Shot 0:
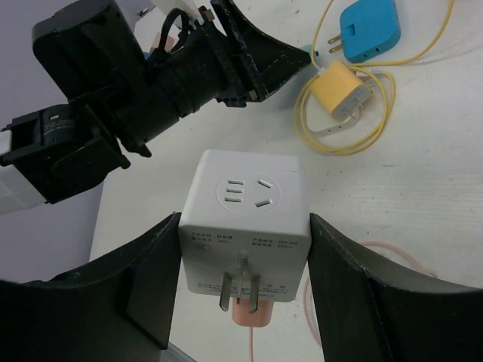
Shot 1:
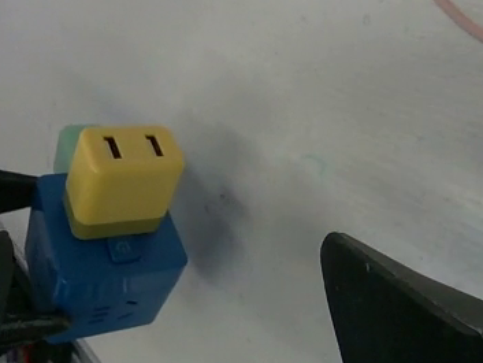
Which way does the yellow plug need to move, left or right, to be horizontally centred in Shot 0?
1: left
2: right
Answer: 1
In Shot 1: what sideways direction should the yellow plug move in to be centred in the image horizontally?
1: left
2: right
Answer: 2
